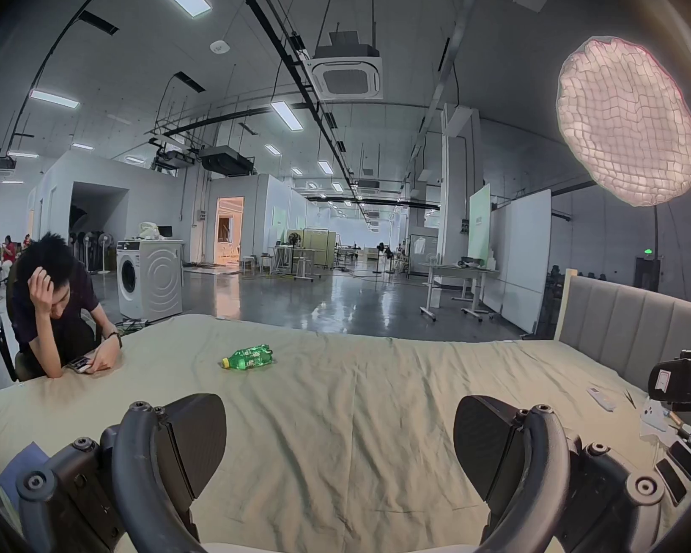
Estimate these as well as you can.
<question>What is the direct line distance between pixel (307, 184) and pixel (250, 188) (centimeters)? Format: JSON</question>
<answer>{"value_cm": 196.7}</answer>
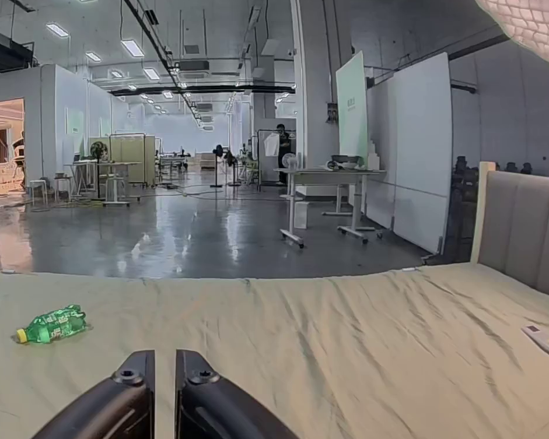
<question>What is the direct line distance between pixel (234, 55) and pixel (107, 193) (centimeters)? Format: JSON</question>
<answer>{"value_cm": 463.8}</answer>
